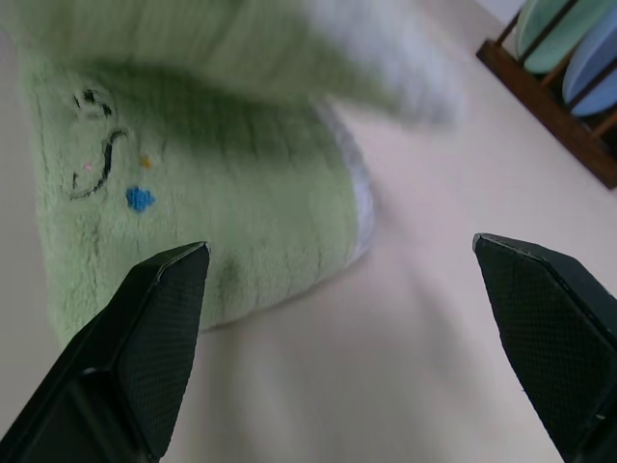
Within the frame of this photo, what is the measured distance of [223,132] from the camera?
15.4 cm

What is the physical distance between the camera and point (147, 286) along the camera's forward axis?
0.233ft

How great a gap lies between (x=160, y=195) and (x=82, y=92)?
0.158 feet

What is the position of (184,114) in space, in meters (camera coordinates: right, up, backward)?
(-0.047, 0.046, -0.149)

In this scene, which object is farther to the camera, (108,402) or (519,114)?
(519,114)

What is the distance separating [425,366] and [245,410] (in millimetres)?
72

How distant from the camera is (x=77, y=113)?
132 mm

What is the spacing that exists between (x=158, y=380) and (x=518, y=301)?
76 millimetres

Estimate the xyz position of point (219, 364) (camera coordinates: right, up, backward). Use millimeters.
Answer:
(-27, -44, -124)

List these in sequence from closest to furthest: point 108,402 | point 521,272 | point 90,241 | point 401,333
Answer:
point 108,402 < point 521,272 < point 90,241 < point 401,333

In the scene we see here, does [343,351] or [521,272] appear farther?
[343,351]

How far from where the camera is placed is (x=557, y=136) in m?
0.35

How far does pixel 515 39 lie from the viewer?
1.285ft

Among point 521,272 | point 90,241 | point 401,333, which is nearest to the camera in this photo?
point 521,272

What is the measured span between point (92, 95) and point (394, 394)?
0.504 ft

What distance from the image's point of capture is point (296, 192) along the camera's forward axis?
6.11 inches

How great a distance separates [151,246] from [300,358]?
2.49 inches

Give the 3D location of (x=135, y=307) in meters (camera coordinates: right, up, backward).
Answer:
(-0.029, -0.013, -0.066)

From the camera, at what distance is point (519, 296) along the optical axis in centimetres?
8.2

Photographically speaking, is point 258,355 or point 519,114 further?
point 519,114

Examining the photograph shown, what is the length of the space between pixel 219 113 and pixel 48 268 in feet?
0.28

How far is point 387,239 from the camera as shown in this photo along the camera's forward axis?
0.593 feet

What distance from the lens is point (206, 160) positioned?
0.14 m
